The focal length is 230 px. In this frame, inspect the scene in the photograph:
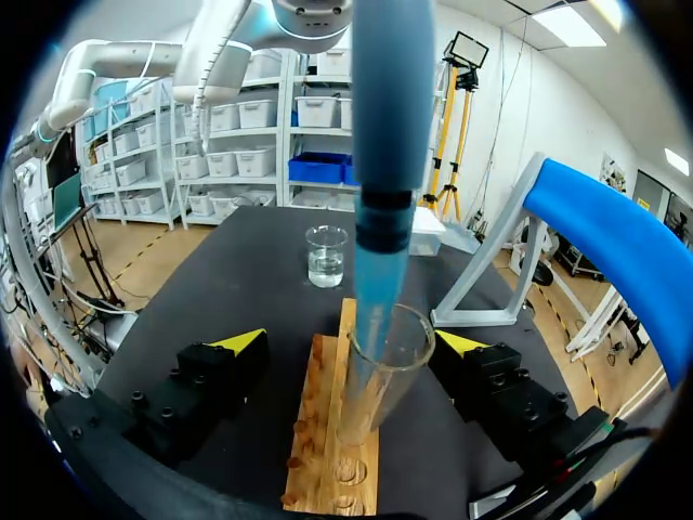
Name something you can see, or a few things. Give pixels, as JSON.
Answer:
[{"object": "test tube", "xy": [381, 374]}]

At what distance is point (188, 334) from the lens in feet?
0.81

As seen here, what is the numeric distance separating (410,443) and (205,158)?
93.01 inches

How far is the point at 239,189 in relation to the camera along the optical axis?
6.655 feet

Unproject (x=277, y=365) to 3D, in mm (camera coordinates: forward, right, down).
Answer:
(241, -89, 135)

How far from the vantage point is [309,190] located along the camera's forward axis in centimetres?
213.0

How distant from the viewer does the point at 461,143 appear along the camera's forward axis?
5.171 ft

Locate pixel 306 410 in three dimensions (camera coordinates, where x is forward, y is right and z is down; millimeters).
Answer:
(181, -43, 153)

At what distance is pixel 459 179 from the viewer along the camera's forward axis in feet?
6.98

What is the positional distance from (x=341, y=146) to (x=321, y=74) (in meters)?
0.83

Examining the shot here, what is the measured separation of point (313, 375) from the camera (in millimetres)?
219

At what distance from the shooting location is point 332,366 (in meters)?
0.23

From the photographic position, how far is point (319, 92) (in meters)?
1.69

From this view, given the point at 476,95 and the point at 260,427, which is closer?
the point at 260,427

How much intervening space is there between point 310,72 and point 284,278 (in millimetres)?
1876

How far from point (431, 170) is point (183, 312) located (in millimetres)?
1709

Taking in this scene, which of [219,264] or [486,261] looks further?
[219,264]

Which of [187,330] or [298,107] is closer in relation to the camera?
[187,330]
